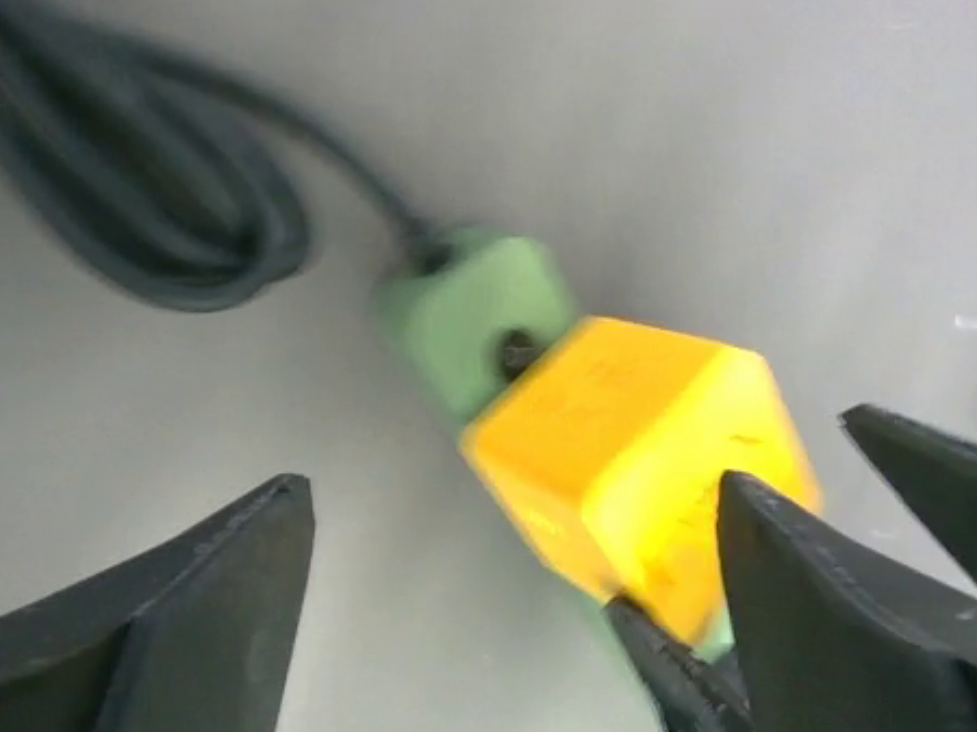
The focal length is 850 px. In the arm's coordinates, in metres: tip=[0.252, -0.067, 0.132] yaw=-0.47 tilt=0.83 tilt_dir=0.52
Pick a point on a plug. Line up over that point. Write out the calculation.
Plug: at (648, 459)
Spot straight below the gripper: (306, 379)
Gap right in the picture ~ 0.051 m
Gap up in the picture ~ -0.009 m
Picture right, in the arm's axes = (cos(yaw), sin(yaw)) = (cos(-0.47), sin(-0.47)) = (0.892, -0.453)
Picture up, in the arm's axes = (-sin(yaw), cos(yaw)) = (0.453, 0.892)
Move = gap right * picture right + gap up * picture up = 0.051 * (0.892, -0.453) + (-0.009) * (0.453, 0.892) = (0.041, -0.031) m
Target = tip + move = (0.252, -0.067) + (0.041, -0.031) = (0.293, -0.098) m
Length of the move = sqrt(0.041**2 + (-0.031)**2) = 0.051 m
Lined up before moving (within 0.02 m)? 0.051 >= 0.02, so no
